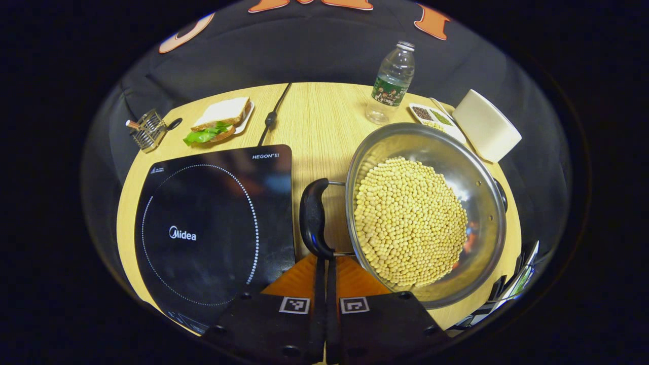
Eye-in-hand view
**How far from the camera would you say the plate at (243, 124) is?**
23.5 cm

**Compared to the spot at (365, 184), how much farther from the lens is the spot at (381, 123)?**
8.6 cm

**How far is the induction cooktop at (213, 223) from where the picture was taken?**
11.7 cm

